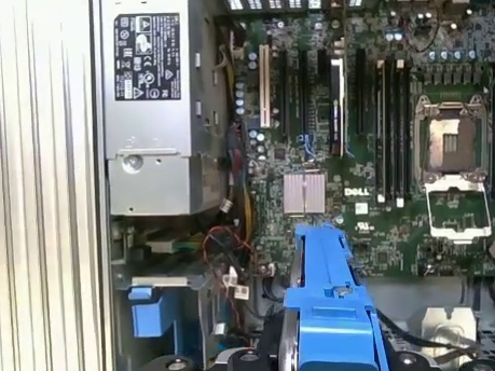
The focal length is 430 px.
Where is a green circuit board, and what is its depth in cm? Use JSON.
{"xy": [393, 244], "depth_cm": 46.7}
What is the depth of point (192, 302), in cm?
37.9
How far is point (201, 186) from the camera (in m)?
0.357
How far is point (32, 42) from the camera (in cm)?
48.4
